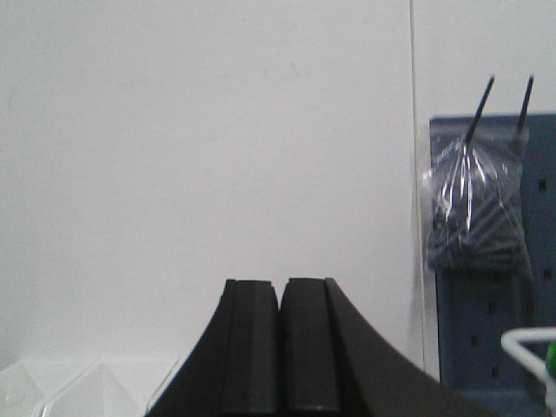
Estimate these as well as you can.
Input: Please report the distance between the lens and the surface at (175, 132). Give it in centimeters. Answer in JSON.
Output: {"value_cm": 86.8}
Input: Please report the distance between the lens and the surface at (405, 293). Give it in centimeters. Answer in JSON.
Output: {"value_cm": 85.7}
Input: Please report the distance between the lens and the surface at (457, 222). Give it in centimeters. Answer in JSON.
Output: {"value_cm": 77.6}
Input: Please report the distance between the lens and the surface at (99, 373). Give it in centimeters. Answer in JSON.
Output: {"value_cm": 83.0}
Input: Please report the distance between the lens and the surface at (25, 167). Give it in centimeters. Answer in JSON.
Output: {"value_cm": 87.0}
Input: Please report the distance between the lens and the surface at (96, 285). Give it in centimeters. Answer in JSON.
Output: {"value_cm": 86.2}
